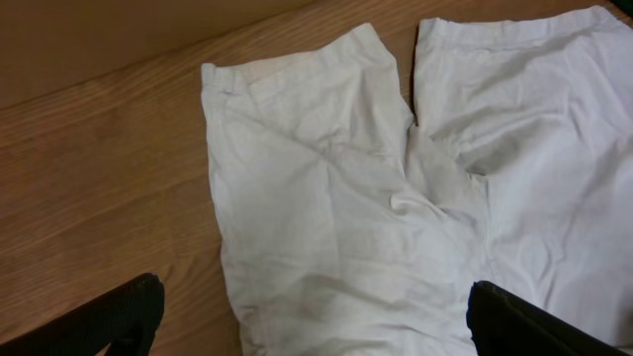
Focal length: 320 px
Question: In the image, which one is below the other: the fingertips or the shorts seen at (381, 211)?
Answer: the fingertips

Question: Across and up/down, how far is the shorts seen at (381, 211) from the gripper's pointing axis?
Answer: 7.7 cm to the right / 13.6 cm down

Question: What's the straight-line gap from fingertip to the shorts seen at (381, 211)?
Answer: roughly 30.7 cm

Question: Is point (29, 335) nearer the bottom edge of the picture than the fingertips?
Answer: yes

